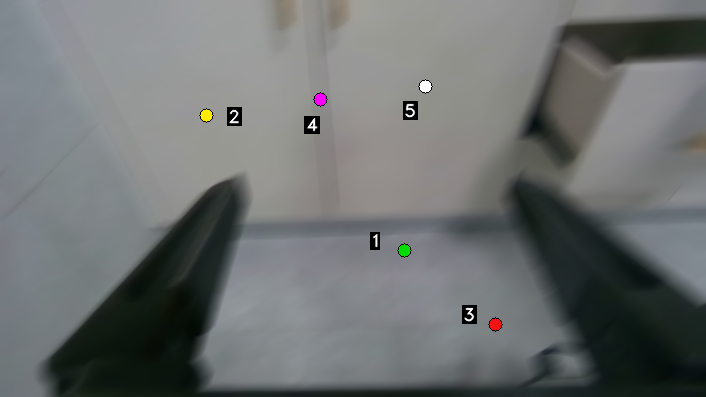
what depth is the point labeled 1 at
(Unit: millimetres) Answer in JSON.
{"answer_mm": 1011}
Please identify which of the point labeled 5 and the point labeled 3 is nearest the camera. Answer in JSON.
{"answer": "point labeled 5"}
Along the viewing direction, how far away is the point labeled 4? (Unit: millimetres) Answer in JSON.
{"answer_mm": 684}
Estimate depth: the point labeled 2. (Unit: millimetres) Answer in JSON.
{"answer_mm": 709}
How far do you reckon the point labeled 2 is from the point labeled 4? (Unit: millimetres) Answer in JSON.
{"answer_mm": 230}
